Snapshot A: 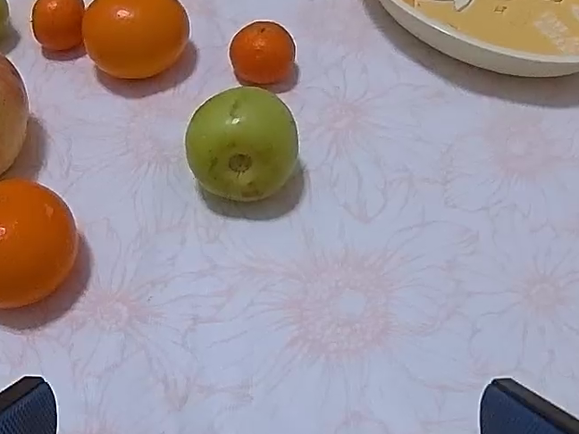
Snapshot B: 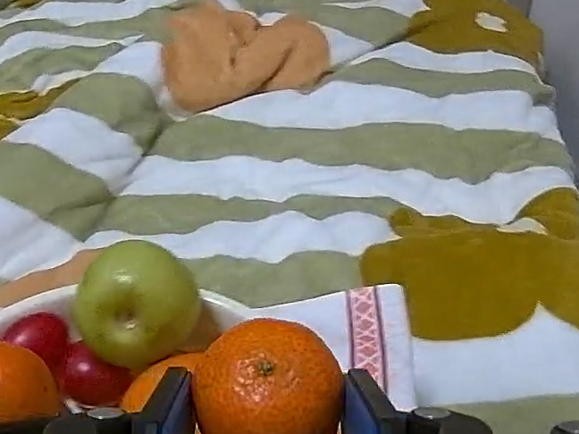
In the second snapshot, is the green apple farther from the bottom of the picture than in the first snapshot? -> No
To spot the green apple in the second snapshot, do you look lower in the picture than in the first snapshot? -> Yes
